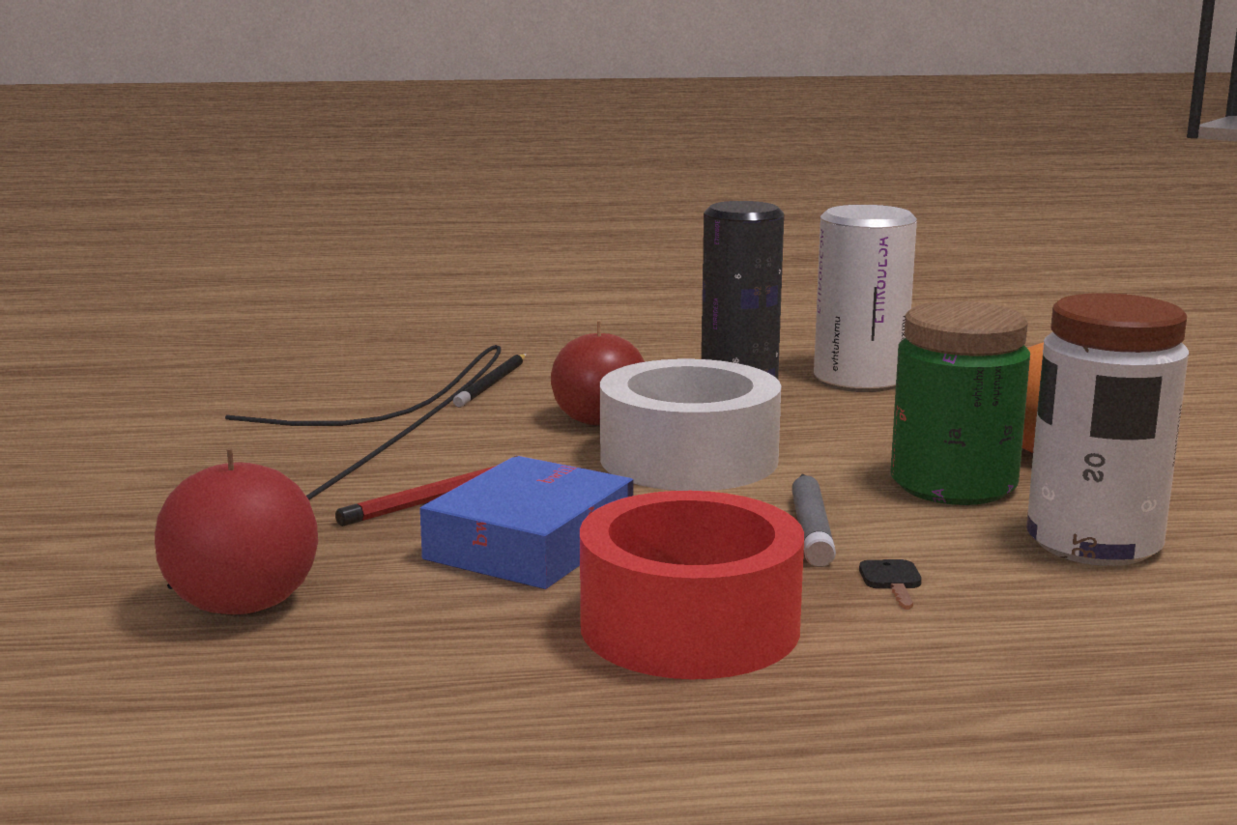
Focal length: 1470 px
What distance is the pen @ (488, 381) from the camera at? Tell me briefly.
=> Maybe 103.5cm.
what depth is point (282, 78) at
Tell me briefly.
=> About 312.0cm from the camera.
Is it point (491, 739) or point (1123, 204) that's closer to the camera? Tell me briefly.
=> Closer: point (491, 739)
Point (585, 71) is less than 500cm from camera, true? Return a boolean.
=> true
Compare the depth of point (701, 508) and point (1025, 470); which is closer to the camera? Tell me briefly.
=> Going with point (701, 508).
